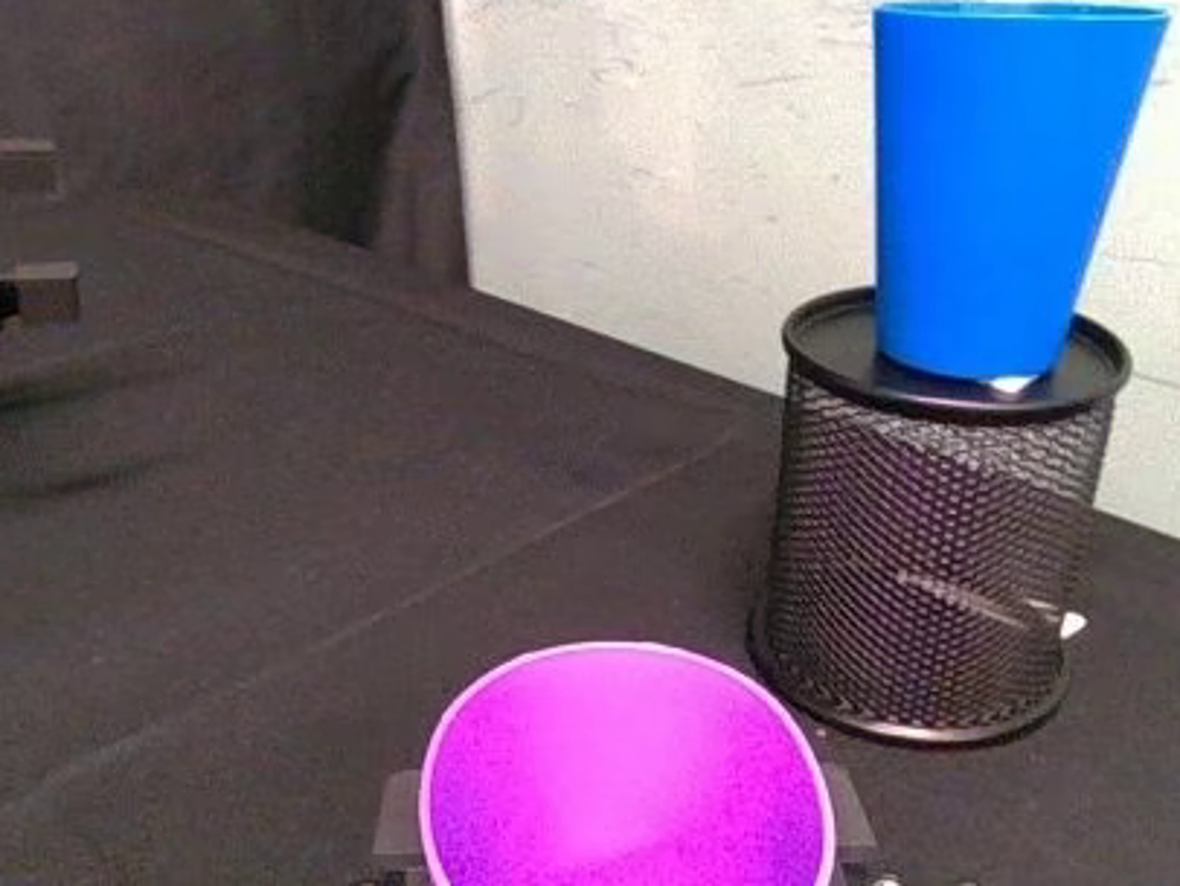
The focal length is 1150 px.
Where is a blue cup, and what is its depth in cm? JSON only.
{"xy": [1009, 103], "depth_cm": 23.9}
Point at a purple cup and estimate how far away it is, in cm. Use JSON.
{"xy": [623, 800], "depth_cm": 17.1}
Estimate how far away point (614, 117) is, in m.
0.916
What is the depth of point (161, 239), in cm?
74.3
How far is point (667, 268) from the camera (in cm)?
92.4
